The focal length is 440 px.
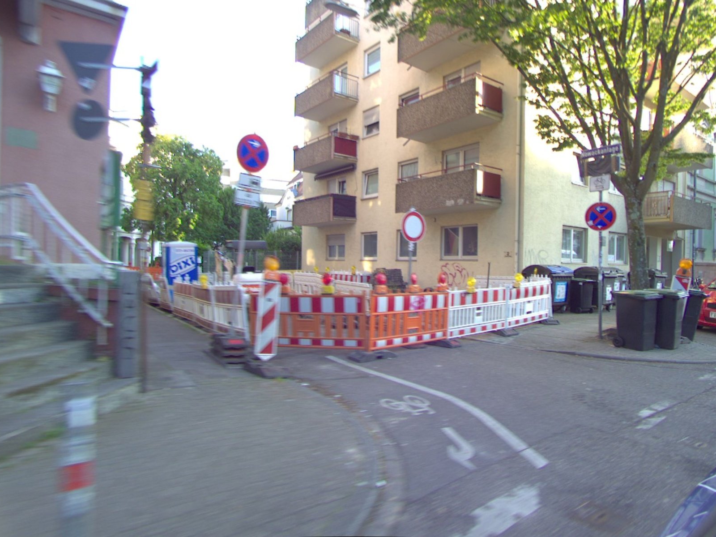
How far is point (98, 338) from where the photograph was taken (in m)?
4.64

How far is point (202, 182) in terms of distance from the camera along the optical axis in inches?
1847

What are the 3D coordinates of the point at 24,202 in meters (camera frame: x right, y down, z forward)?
(-4.47, -0.85, 5.92)

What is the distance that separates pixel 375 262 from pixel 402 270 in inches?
75.4

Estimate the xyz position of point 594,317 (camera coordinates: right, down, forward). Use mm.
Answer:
(6584, 1302, 12445)

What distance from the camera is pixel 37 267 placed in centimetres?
490

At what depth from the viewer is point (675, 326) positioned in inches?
326

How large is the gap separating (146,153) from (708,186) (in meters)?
29.5

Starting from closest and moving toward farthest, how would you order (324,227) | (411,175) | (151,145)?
(151,145) → (411,175) → (324,227)

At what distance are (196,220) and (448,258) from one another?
33.5 m

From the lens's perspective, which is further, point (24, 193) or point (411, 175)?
point (411, 175)

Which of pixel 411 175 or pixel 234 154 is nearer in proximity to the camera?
pixel 234 154

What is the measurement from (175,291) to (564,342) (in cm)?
1048

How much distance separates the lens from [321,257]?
2363cm

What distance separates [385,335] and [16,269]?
6.45 m

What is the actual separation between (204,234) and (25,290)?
151 feet

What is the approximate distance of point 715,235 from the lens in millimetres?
25906

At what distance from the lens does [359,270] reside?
1966cm

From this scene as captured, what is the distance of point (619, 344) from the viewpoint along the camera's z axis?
856 centimetres

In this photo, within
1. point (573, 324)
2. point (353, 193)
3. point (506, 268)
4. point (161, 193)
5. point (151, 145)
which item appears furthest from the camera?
point (161, 193)

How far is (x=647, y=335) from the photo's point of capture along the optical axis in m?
8.19

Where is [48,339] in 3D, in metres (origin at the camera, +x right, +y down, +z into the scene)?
(-3.04, 0.68, 4.36)
